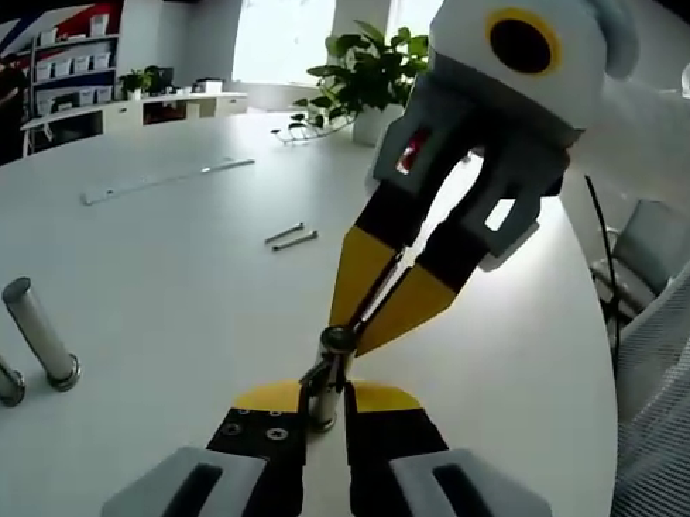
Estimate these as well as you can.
From this vantage point, how far off is the worktop at (174,273)? Measure in cm. A rough figure will do. Write numbers in words.
Twenty centimetres.
If you measured from the camera, would the spot at (311,206) or the spot at (439,119) be closer?
The spot at (439,119).
Estimate the distance from the camera to the spot at (227,328). Measure in cm. A rough figure will do. Write numbers in words.
Seventeen centimetres.
Compare the depth of the spot at (488,430) and the spot at (515,186); which is closer to the camera?
The spot at (515,186).
